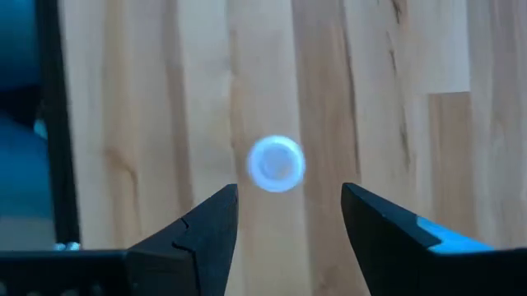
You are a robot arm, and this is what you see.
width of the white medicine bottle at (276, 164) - 4.5 cm
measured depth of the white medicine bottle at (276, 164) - 20.9 cm
